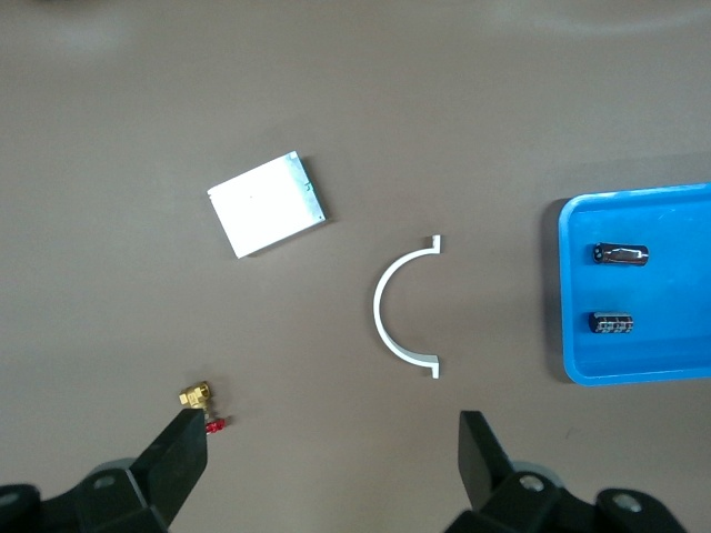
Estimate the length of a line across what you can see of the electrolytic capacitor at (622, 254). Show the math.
Physical size ≈ 6.9 cm
Edge pixels: (593, 252), (648, 256)
Apparent size = √((648 − 593)² + (256 − 252)²) = 55 px
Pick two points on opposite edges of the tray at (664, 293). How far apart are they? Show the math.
Physical size ≈ 26.2 cm
Edge pixels: (634, 190), (639, 381)
Apparent size = √((639 − 634)² + (381 − 190)²) = 191 px
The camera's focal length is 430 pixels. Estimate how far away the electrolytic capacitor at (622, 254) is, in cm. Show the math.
Distance from the camera = focal length × physical size / apparent size = 430 × 6.9 / 55 = 53.9 cm
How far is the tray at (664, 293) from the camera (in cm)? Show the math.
Distance from the camera = focal length × physical size / apparent size = 430 × 26.2 / 191 = 59.0 cm
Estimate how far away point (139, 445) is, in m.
0.648
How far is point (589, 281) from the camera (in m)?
0.604
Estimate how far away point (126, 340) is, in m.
0.631
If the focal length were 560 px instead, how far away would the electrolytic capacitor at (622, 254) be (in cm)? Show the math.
Distance from the camera = focal length × physical size / apparent size = 560 × 6.9 / 55 = 70.3 cm
